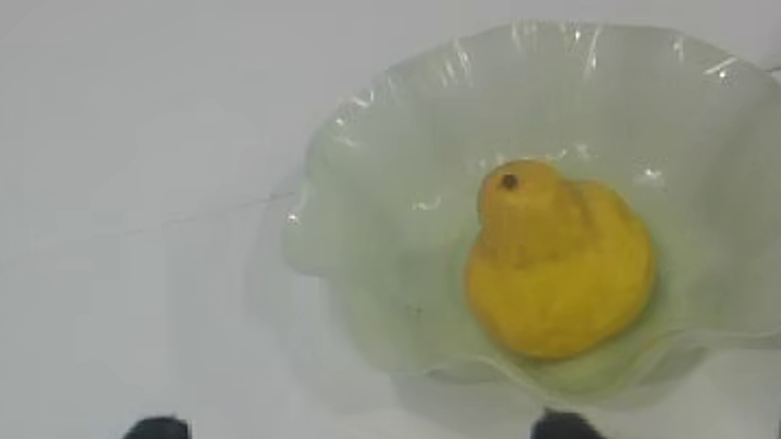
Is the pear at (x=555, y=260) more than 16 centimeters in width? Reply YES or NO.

NO

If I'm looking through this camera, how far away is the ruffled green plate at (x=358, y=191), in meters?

0.487

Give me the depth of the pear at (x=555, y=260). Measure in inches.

15.7

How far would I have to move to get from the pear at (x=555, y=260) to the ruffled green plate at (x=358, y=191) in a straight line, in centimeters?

11.6

